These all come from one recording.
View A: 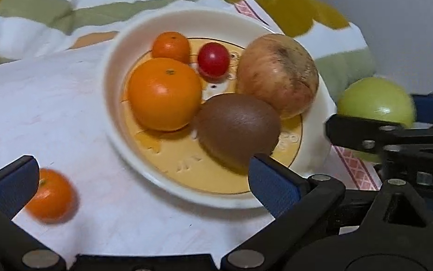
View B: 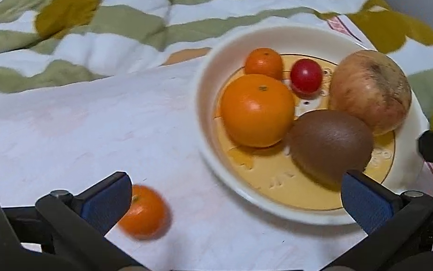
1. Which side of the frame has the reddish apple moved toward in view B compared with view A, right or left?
right
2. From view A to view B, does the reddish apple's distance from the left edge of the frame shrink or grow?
grow
